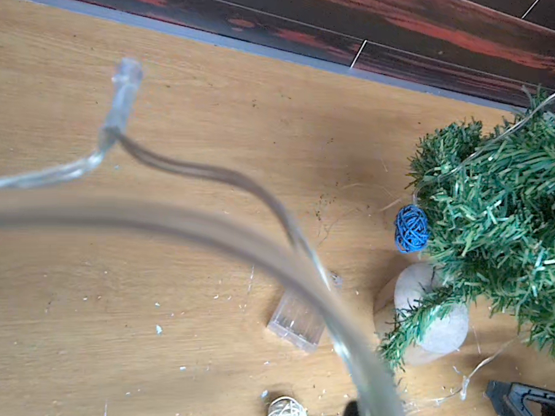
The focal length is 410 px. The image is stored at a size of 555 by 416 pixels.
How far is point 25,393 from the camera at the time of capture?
35.8 cm

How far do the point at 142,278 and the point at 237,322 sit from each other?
0.310ft

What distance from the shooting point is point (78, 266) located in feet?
1.335

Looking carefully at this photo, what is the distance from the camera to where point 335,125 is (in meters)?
0.571

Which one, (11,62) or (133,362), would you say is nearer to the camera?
(133,362)

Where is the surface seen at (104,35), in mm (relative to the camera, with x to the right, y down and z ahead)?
(-195, -191, 528)

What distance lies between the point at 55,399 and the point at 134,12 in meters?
0.423

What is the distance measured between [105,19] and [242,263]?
0.330 metres

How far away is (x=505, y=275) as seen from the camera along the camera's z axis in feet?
0.835

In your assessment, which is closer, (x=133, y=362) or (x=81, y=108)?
(x=133, y=362)

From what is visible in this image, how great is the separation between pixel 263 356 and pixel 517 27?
0.597 metres

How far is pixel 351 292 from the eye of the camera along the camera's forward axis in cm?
46.2

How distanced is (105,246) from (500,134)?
357 millimetres

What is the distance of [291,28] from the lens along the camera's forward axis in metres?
0.592

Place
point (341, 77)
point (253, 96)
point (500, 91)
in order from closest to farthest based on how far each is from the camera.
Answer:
point (253, 96), point (341, 77), point (500, 91)

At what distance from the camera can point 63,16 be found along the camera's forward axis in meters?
0.525

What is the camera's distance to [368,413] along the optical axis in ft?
1.328

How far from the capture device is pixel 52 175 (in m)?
0.438

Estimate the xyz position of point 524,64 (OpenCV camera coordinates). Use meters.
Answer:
(0.448, -0.245, 0.665)

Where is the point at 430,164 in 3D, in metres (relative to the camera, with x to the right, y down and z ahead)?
(0.118, -0.031, 0.297)

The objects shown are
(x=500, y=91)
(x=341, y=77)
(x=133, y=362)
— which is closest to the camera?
(x=133, y=362)

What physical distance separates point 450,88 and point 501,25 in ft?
0.477
